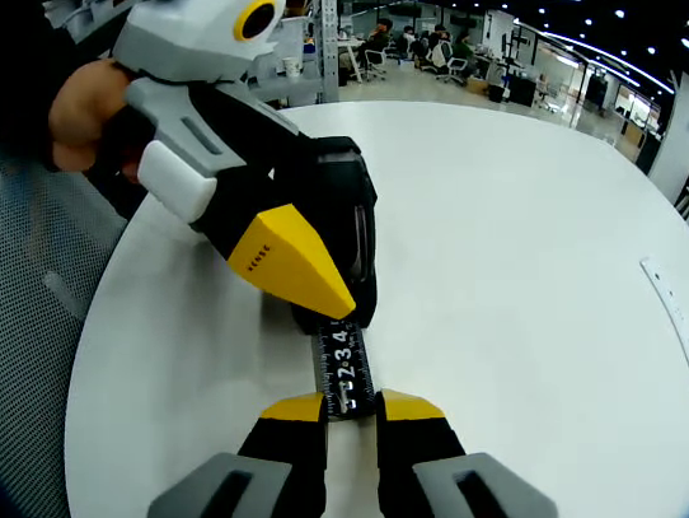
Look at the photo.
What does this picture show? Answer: Two grippers with yellow and black fingers are handling a black tape measure on a white table, with an office in the background.
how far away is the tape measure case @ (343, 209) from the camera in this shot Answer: 108 mm
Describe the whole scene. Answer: On a round-edged white table, a hand-held gripper with yellow fingers holds a black tape measure while the gripper nearest the camera has its jaws at the end of the tape. A person's hand is visible at the left, beside some grey mesh. Behind the table is an open office with people sitting on chairs, shelving and a dark ceiling with bright lights.
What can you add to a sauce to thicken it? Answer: Cornstarch mixed with cold water
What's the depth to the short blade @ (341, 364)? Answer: 119 mm
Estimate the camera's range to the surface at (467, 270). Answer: 171 mm
